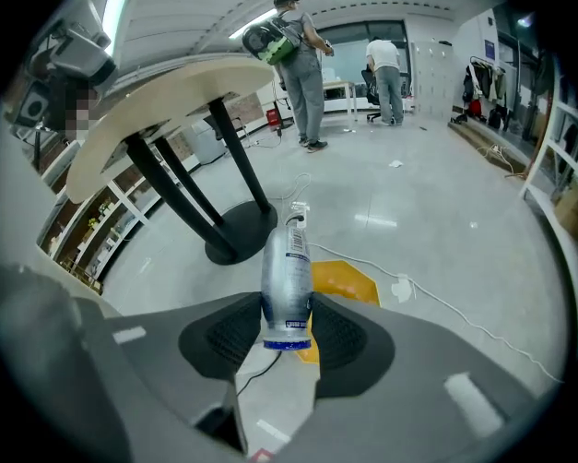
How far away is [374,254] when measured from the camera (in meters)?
0.58

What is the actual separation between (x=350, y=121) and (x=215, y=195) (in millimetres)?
2139

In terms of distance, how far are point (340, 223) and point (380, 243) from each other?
0.23 m

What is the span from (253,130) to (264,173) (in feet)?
12.40

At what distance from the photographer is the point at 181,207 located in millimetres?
479

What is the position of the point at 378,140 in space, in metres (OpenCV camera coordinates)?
(1.100, -1.101, 1.330)

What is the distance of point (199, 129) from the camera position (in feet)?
6.91

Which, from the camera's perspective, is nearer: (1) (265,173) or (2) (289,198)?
(2) (289,198)

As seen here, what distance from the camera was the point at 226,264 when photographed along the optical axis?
2.509 feet

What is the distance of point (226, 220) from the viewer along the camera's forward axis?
103.4cm

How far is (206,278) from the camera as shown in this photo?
743mm

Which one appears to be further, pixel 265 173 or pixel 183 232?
pixel 265 173

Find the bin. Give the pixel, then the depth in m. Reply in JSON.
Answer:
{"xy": [347, 277], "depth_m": 0.334}

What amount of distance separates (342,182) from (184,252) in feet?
4.39

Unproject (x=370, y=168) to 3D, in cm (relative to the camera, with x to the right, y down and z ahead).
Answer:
(68.0, -52.3, 99.8)

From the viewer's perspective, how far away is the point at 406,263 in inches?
19.77

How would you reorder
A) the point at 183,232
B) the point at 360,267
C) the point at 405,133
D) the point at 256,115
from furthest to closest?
the point at 256,115 → the point at 405,133 → the point at 183,232 → the point at 360,267

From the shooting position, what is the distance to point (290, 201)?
0.98 meters

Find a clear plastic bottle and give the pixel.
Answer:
[286,264]
